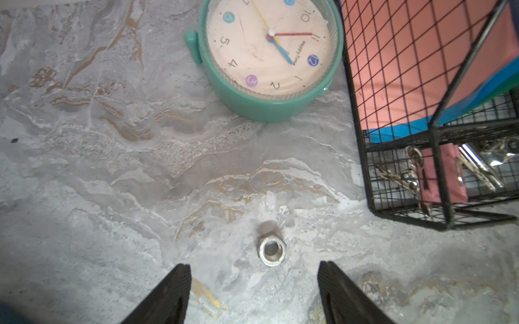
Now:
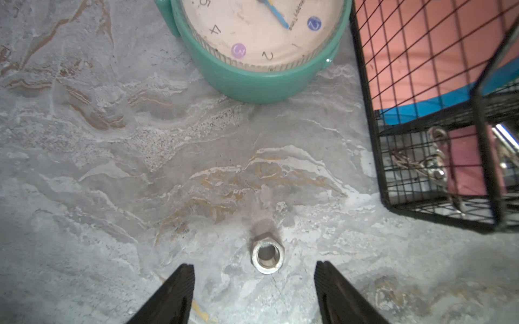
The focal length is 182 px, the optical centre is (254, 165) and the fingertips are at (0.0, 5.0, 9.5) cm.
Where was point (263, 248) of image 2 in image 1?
[268, 244]
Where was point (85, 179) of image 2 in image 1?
[116, 183]
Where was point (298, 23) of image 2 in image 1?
[300, 59]
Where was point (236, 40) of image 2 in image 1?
[250, 72]
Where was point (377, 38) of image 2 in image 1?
[364, 73]
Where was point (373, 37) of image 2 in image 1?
[361, 71]
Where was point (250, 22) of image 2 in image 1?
[261, 58]
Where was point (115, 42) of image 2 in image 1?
[145, 67]
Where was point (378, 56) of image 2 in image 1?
[365, 86]
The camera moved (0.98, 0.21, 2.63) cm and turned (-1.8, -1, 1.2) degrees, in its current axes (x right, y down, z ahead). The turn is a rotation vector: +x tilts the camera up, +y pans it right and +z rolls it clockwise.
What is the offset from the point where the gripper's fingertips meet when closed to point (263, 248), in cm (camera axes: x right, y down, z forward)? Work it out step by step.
Match in image 1: (268, 244)
Lens distortion: small
Corrected for the turn = (268, 244) rotated by (1.8, 1, -1.2) degrees = (273, 237)
Parallax in y = 237 − 248 = -11 px
Pixels from centre = 237 − 165 = 72 px
Depth = (focal length × move down − pixels from centre × move ahead) / parallax = (182 × 0.21 − 72 × 2.63) / (-11) = (38.22 − 189.36) / (-11) = -151.14 / (-11) = 13.7 cm
Right of the camera ≈ 0.7 cm
Down from the camera ≈ 5.8 cm
Offset = (right, down, depth) − fingertips = (0.7, 5.8, 13.7) − (0.0, 5.0, 9.5) = (0.7, 0.8, 4.2) cm
If I closed now, would that point be between the fingertips? no
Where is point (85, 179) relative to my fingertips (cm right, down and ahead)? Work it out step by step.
Match in image 1: (116, 183)
Lens distortion: small
Corrected for the turn = (116, 183) rotated by (1.8, 1, -1.2) degrees = (122, 180)
Parallax in x = 122 − 85 = 37 px
Pixels from centre = 122 − 254 = -132 px
Depth = (focal length × move right − pixels from centre × move ahead) / parallax = (182 × 0.98 − (-132) × 2.63) / 37 = (178.36 − (-347.16)) / 37 = 525.52 / 37 = 14.2 cm
Right of the camera = (x − centre x) × depth / focal length = (85 − 254) × 14.2 / 182 = -13.2 cm
Down from the camera = (y − centre y) × depth / focal length = (179 − 165) × 14.2 / 182 = 1.1 cm
Offset = (right, down, depth) − fingertips = (-13.2, 1.1, 14.2) − (0.0, 5.0, 9.5) = (-13.2, -3.9, 4.7) cm
If I closed now, would that point be between the fingertips? no
